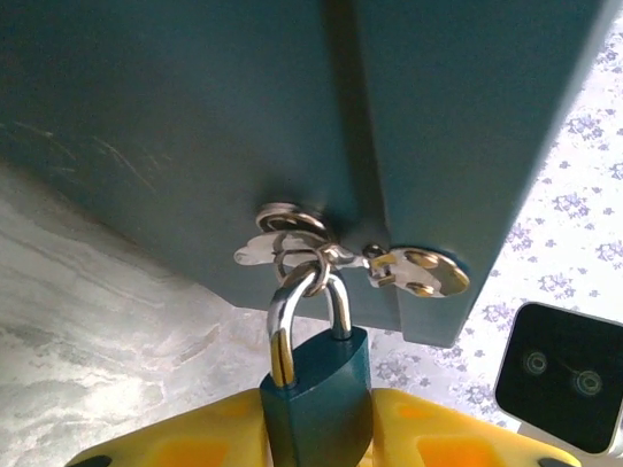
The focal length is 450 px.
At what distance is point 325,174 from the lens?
60 mm

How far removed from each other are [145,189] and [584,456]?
0.507 ft

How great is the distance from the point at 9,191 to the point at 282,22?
7.0 cm

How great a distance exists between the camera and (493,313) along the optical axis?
63.5 cm

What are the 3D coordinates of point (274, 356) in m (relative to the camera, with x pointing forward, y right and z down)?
(0.074, -0.006, 0.020)

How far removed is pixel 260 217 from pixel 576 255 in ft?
2.183

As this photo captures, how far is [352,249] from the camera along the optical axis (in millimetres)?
80

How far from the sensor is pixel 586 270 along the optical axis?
613 mm

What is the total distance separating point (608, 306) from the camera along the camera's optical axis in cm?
59.8

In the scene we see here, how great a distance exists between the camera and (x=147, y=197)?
81 mm

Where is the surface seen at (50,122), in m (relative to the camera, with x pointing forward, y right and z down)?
(0.064, -0.037, -0.016)

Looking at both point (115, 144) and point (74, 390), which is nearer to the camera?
point (115, 144)

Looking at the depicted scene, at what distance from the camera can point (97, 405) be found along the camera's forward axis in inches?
4.59

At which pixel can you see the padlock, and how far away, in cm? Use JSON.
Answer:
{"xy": [316, 404], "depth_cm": 7.6}

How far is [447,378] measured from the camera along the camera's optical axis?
0.636 meters

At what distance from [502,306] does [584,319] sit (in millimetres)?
526

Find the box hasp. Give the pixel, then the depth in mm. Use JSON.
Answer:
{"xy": [402, 269], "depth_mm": 76}

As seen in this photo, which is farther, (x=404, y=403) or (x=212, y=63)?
(x=404, y=403)

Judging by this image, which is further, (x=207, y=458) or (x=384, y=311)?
(x=384, y=311)
